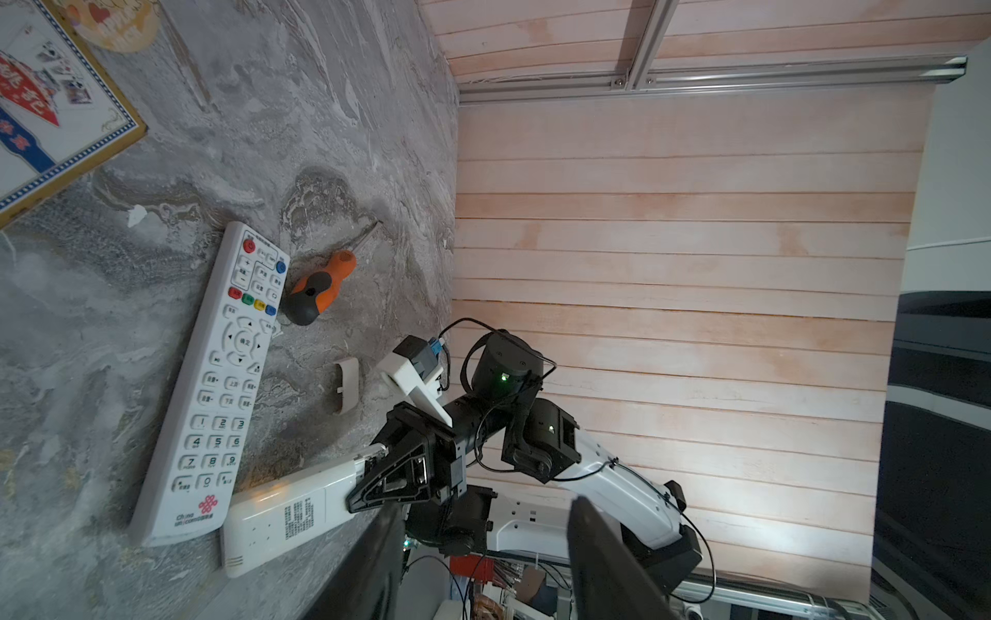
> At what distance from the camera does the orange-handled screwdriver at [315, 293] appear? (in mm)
291
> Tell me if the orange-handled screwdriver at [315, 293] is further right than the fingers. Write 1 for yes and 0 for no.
0
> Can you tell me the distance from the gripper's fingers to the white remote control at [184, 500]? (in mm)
204
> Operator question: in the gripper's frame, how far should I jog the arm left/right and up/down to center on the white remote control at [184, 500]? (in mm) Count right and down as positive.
-169, 86
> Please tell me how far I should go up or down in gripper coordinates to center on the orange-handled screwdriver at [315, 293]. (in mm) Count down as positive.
24
